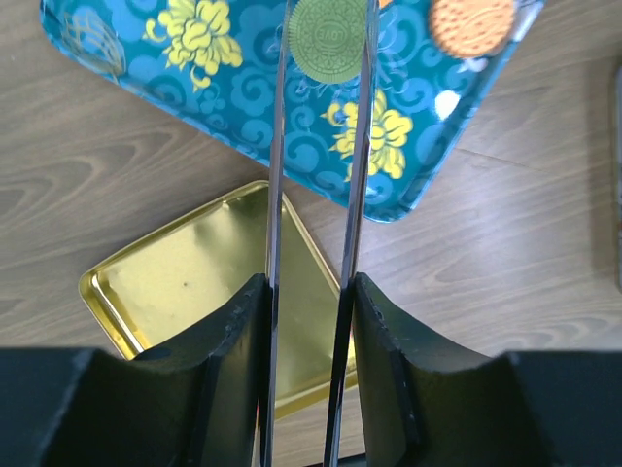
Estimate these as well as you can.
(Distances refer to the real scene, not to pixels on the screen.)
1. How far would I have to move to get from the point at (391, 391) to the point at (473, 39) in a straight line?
9 inches
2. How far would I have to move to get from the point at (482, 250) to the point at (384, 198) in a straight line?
3 inches
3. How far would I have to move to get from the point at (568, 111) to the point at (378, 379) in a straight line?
10 inches
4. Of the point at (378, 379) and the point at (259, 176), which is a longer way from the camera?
the point at (259, 176)
